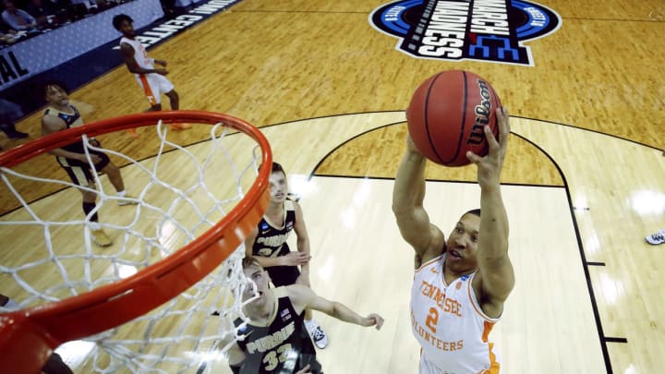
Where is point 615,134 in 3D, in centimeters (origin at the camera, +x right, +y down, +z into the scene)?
(354, -66, 520)

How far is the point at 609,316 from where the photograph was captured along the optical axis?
3078 mm

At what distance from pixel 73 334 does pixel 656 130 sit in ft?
21.0

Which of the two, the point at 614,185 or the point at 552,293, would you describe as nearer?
the point at 552,293

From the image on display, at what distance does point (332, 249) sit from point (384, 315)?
0.83m

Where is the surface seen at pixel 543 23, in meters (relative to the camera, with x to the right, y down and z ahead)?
(4.49, -3.48, 8.84)

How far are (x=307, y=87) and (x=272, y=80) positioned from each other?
70 cm

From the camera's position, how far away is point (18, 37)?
731 centimetres

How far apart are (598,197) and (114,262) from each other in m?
4.38

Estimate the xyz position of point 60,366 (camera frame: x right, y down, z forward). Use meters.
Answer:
(-1.49, 0.98, 2.28)

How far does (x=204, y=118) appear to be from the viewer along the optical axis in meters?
1.99

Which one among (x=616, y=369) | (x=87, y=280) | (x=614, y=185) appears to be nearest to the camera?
(x=87, y=280)

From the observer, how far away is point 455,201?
4.18 metres

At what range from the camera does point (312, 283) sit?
11.2 ft

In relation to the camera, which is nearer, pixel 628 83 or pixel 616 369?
pixel 616 369

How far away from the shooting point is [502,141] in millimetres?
1108

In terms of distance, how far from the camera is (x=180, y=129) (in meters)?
5.81

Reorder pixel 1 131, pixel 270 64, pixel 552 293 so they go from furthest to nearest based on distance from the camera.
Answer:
pixel 270 64, pixel 1 131, pixel 552 293

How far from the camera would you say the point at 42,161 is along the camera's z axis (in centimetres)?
536

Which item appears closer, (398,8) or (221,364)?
(221,364)

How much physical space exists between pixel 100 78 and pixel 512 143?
696cm

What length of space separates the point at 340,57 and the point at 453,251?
21.7 feet

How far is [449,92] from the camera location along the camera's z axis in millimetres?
1495
